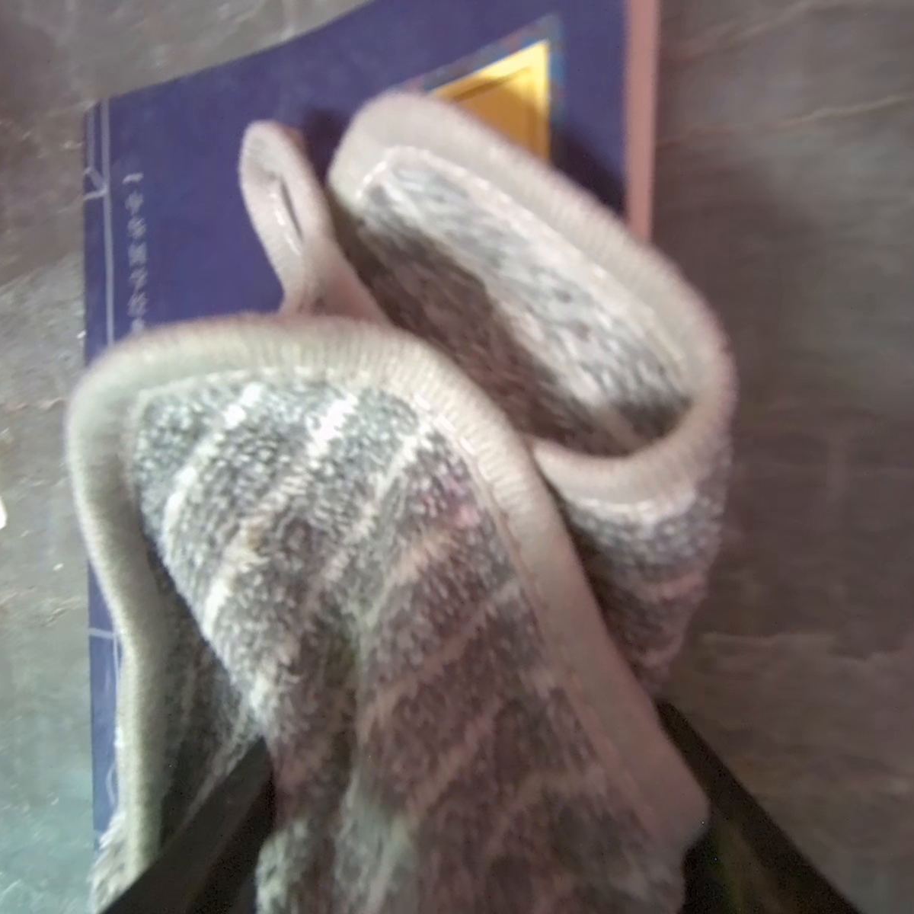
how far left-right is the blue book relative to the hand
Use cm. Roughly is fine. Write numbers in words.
one centimetre to the right

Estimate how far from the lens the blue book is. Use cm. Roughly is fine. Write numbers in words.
eight centimetres

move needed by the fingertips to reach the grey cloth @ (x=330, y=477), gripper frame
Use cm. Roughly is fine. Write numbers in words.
two centimetres to the left, five centimetres up, zero centimetres back

